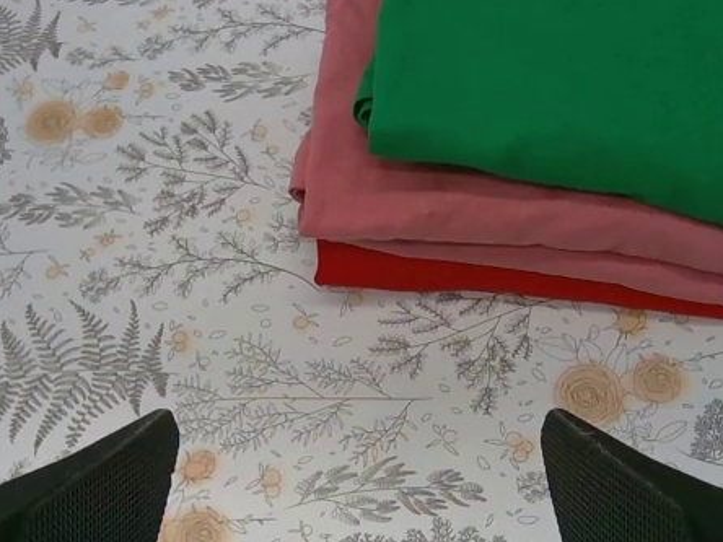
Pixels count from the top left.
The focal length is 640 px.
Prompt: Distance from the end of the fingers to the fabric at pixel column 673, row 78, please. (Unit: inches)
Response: approx 11.1 in

